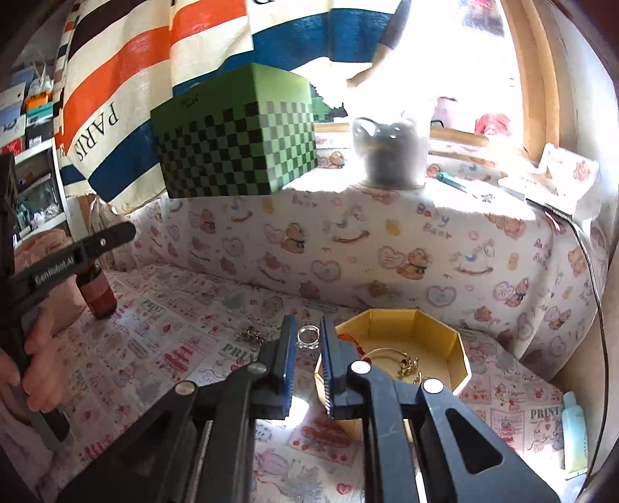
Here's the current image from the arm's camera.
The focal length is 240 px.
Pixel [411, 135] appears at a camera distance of 177mm.
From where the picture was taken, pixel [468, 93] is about 264mm away.
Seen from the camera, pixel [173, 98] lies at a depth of 190mm.
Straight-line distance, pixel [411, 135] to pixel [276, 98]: 133mm.
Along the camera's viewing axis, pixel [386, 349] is 216mm out.
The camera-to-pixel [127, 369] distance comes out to 193mm.
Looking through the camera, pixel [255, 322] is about 270mm away.
